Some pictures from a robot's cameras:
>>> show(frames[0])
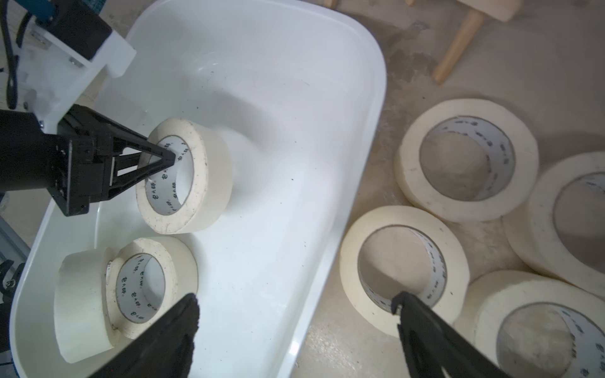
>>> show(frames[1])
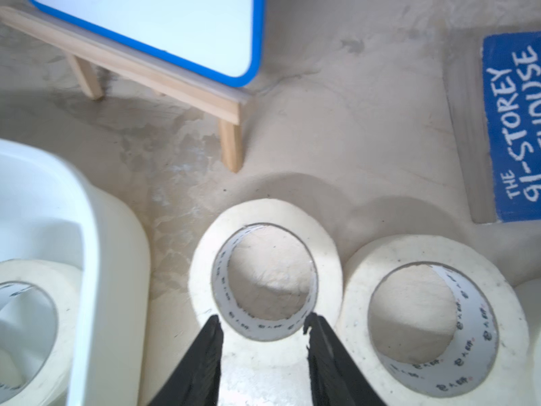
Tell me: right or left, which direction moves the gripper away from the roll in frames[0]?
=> left
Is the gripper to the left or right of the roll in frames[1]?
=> left
